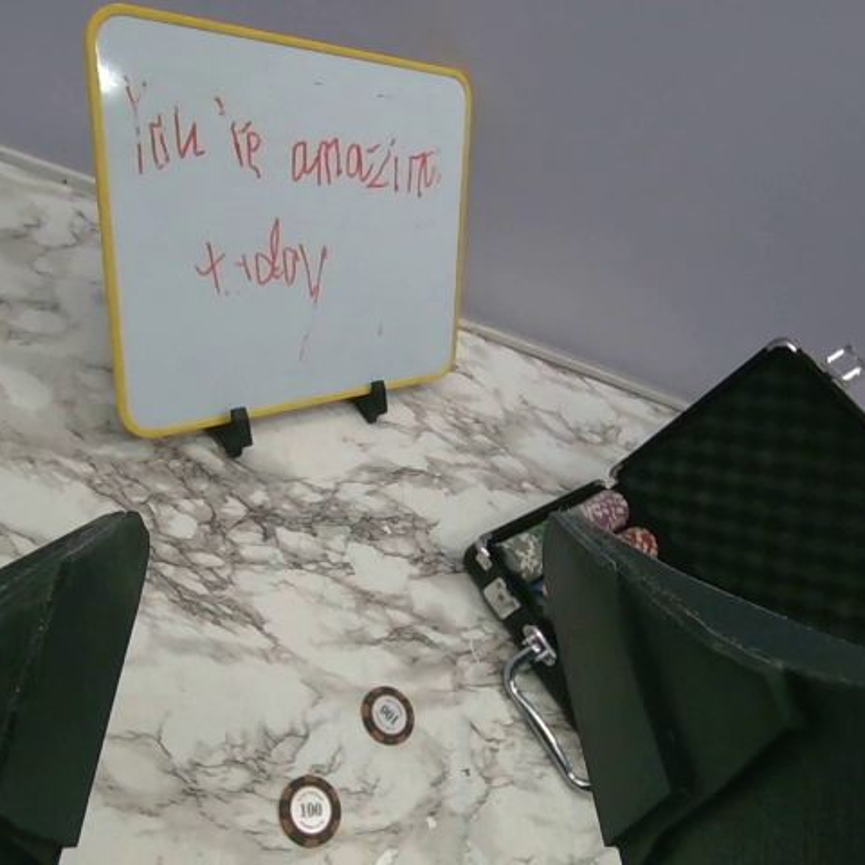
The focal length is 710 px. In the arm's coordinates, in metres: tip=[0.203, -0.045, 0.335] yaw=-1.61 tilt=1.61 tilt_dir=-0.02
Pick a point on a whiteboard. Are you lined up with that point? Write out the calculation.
Whiteboard: at (283, 175)
Going straight down, the gripper lands at: (91, 853)
Error right in the image ≈ 0.003 m
Error up in the image ≈ 0.421 m
Image right, in the arm's axes = (cos(yaw), sin(yaw)) = (cos(-1.61), sin(-1.61)) = (-0.039, -0.999)
Image up, in the arm's axes = (-sin(yaw), cos(yaw)) = (0.999, -0.039)
Move = error right * image right + error up * image up = 0.003 * (-0.039, -0.999) + 0.421 * (0.999, -0.039) = (0.420, -0.019) m
Goal = tip + move = (0.203, -0.045) + (0.420, -0.019) = (0.623, -0.064) m
Distance to move = sqrt(0.420^2 + (-0.019)^2) = 0.420 m
Lined up (within 0.02 m)? 0.420 >= 0.02, so no
